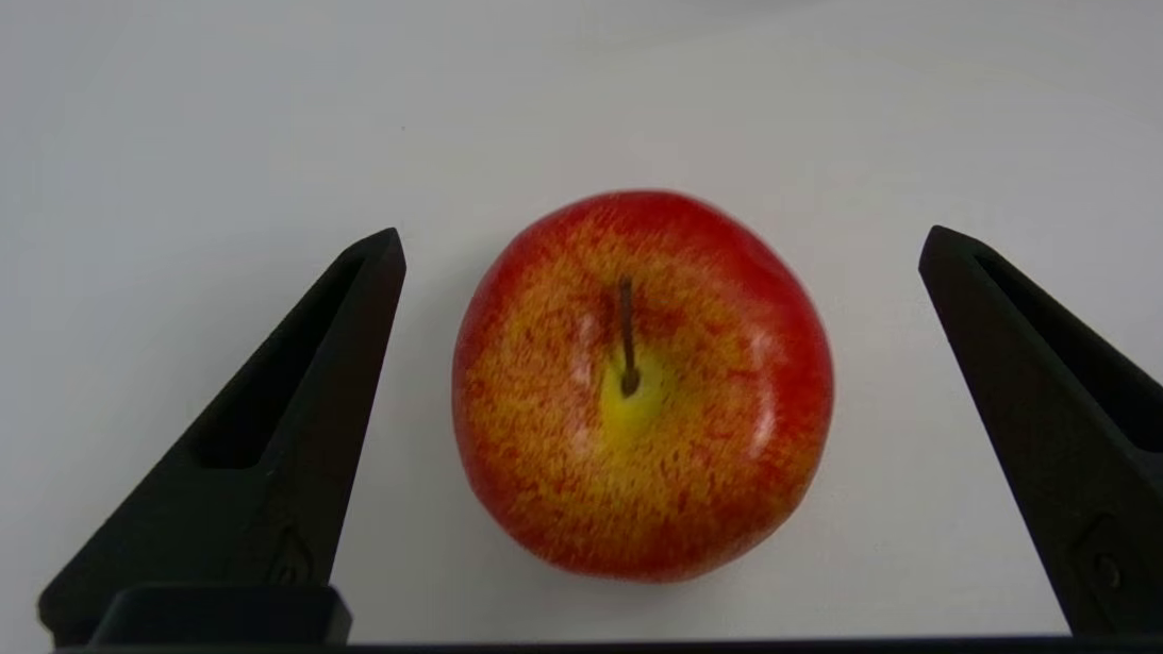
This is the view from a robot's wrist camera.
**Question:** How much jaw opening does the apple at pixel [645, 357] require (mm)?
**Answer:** 71

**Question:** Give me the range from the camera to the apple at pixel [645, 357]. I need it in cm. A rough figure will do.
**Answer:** 13

